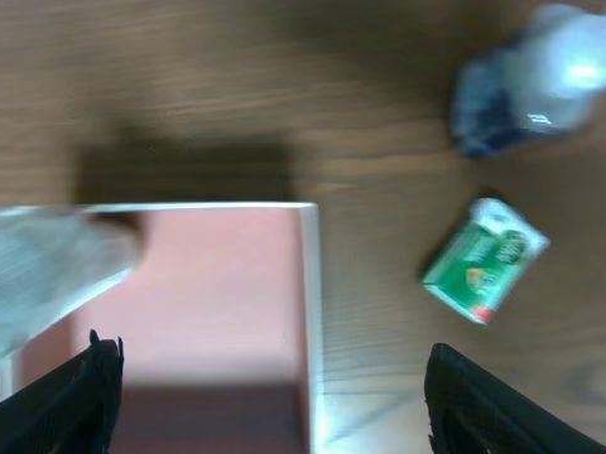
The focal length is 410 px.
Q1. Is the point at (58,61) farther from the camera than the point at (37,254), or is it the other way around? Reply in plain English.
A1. Between the point at (58,61) and the point at (37,254), the more distant from the lens is the point at (58,61).

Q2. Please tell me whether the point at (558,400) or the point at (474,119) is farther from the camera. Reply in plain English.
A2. Comparing the point at (474,119) and the point at (558,400), the more distant object is the point at (558,400).

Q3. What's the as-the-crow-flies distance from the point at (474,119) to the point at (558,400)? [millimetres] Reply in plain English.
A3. The distance from the point at (474,119) to the point at (558,400) is 255 millimetres.

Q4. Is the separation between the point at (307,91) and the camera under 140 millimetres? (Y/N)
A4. N

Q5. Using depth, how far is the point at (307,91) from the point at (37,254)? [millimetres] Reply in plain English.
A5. The distance separating the point at (307,91) and the point at (37,254) is roughly 243 millimetres.

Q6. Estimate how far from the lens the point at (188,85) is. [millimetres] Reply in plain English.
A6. Relative to the camera, the point at (188,85) sits at a depth of 334 millimetres.

